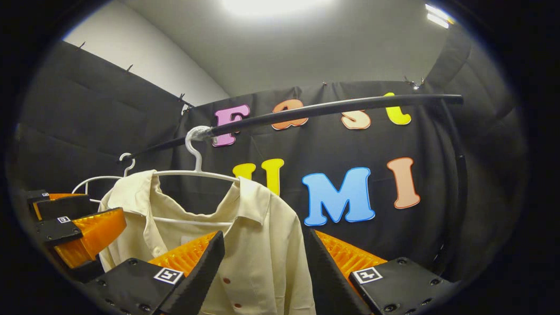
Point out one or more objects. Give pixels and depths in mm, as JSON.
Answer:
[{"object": "shirt", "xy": [249, 252], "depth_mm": 242}]

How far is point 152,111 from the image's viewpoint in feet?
2.89

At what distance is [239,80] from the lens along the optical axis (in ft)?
8.22

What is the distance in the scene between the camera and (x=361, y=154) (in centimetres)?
78.2

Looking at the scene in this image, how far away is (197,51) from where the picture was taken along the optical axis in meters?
1.81

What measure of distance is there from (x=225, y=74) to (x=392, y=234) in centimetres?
296.0

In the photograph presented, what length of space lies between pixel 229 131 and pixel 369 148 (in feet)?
2.47

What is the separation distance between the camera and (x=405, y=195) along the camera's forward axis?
645mm

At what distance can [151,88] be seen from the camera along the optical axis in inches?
34.62

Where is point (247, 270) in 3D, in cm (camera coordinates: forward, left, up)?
(23.2, 5.3, -22.4)

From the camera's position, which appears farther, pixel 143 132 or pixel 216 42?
pixel 216 42

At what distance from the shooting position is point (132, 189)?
183 mm

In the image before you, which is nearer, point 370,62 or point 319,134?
point 319,134

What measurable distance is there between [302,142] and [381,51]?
2.25 meters

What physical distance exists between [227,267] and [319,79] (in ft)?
9.23

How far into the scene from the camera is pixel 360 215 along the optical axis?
0.67 m

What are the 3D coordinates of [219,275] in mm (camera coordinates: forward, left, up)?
(227, 107, -248)

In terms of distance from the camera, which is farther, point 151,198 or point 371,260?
point 151,198
